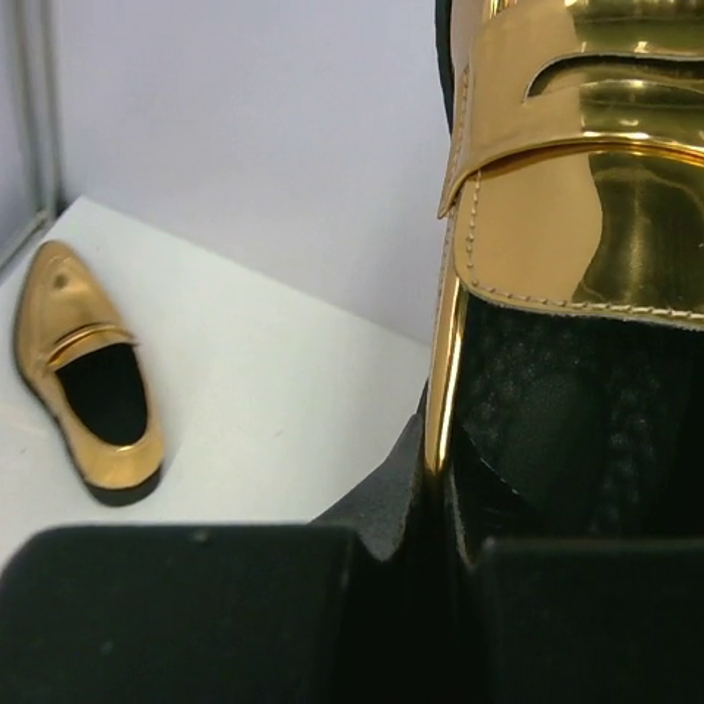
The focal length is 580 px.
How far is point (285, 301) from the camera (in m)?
0.749
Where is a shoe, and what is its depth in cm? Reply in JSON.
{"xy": [644, 292], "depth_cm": 8.8}
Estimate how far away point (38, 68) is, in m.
0.552
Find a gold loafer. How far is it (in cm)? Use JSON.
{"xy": [74, 345], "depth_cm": 53.0}
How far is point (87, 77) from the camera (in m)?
0.567
